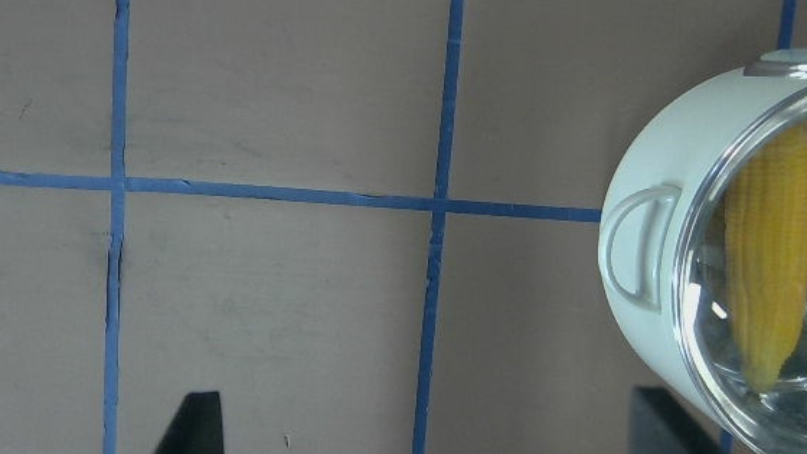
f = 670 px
Q1. Say how far the tool tip is from the lid at <750, 252>. Reply in plain English.
A1. Close to 34.6 centimeters.

Q2. Along the approach axis only, how far from the fingertips to the pot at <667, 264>? Reply in plain English.
A2. 20.9 centimeters in the pointing direction.

Q3. To get my fingers lined up with the pot, which way and how far do I move sideways? Reply in plain English.
A3. 15.4 centimeters right to line up with the pot.

Q4. With respect to the gripper, is the corn located on the left or on the right? Reply in plain English.
A4. Hmm, right.

Q5. How much more must the gripper move forward for its fingers to be level with the corn? Reply in plain English.
A5. 24.6 centimeters or so.

